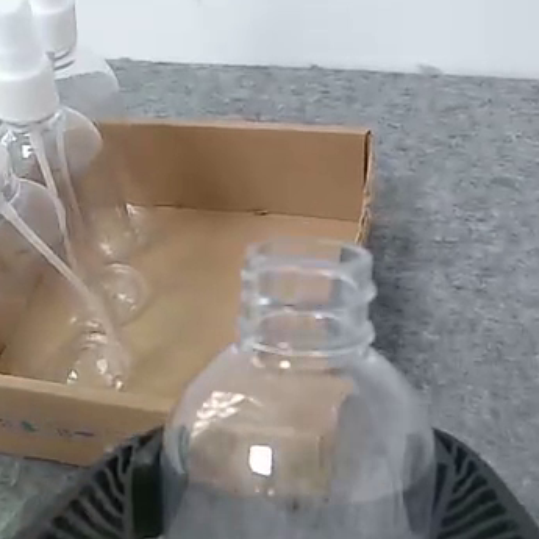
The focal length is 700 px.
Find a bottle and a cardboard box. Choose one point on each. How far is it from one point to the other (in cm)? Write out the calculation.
Bottle: at (297, 460), depth: about 10.5 cm
Cardboard box: at (235, 186), depth: about 35.3 cm
Offset across the image: about 8.8 cm
Depth offset = 35.3 - 10.5 = 24.8 cm
Distance = sqrt(offset across the image^2 + depth offset^2) = sqrt(8.8^2 + 24.8^2) = 26.3 cm
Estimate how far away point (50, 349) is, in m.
0.303
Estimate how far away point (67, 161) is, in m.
0.269
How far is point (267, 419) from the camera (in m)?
0.107
